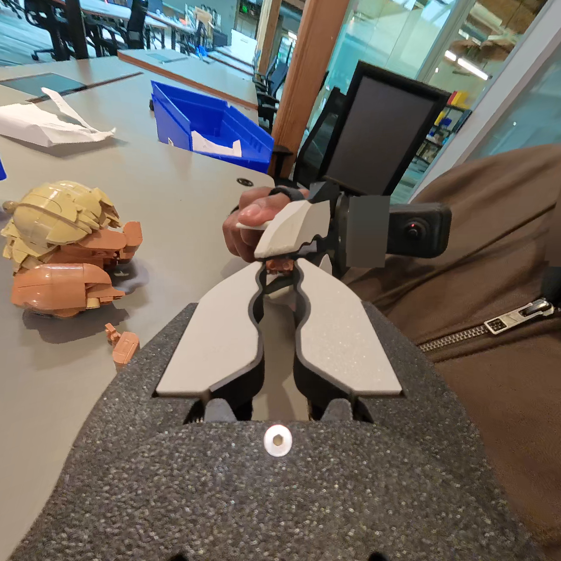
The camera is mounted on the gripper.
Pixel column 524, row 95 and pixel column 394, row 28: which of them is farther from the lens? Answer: pixel column 394, row 28
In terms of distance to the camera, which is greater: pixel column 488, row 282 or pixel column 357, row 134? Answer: pixel column 357, row 134
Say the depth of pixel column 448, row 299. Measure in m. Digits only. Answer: 0.19
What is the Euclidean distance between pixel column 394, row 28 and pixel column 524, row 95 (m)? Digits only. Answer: 2.50
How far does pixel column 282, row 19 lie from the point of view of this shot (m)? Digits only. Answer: 4.64
